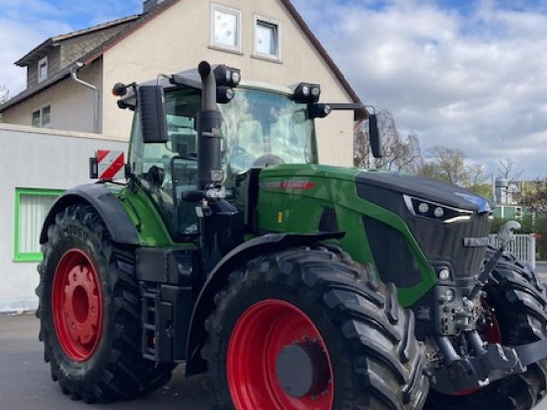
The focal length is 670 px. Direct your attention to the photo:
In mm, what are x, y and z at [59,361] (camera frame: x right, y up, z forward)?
(-1823, -1337, 5729)

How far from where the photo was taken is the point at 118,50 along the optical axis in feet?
56.2

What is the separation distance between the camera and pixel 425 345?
3668 millimetres

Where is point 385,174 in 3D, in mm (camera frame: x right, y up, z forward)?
(667, 179, 3949)

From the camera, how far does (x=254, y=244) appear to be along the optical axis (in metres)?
3.77

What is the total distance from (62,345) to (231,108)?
8.62 ft

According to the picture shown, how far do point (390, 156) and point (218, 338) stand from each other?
27811 mm

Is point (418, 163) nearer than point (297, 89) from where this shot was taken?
No

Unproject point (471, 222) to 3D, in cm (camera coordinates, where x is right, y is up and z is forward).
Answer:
(116, -10, 385)

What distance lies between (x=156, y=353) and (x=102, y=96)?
13.2 metres

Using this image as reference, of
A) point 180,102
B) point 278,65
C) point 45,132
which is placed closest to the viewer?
point 180,102

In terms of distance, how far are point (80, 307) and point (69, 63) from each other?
56.8 feet

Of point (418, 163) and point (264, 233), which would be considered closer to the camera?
point (264, 233)

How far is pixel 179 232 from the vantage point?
5.06 m

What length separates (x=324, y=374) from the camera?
355cm

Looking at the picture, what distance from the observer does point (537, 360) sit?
12.5 ft

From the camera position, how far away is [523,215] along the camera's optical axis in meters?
30.9

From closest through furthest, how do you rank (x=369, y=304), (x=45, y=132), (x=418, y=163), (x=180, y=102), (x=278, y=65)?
(x=369, y=304), (x=180, y=102), (x=45, y=132), (x=278, y=65), (x=418, y=163)

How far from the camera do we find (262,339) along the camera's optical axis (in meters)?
3.98

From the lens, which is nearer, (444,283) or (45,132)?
(444,283)

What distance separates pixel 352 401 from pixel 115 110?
14975 millimetres

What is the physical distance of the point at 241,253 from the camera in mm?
3869

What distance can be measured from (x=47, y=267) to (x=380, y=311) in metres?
3.74
